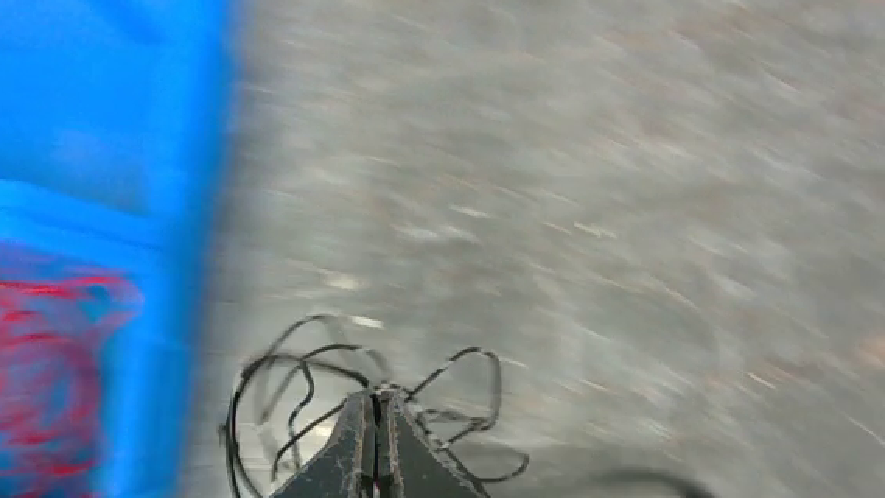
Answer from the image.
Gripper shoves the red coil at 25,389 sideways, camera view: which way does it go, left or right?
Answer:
Left
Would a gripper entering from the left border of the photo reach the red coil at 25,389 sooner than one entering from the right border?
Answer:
Yes
